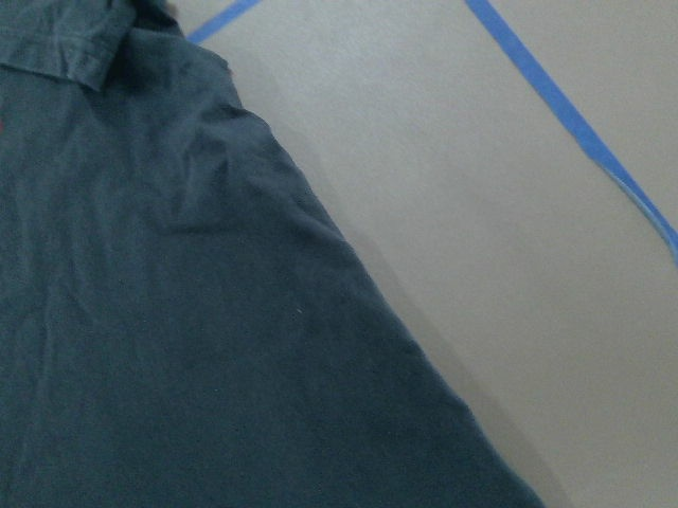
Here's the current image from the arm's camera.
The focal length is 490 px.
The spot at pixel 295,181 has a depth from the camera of 26 centimeters.
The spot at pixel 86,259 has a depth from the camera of 27 centimeters.
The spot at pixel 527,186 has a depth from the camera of 24 centimeters.
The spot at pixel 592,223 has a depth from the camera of 23 centimeters.
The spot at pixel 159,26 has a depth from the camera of 30 centimeters.
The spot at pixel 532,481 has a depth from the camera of 22 centimeters.
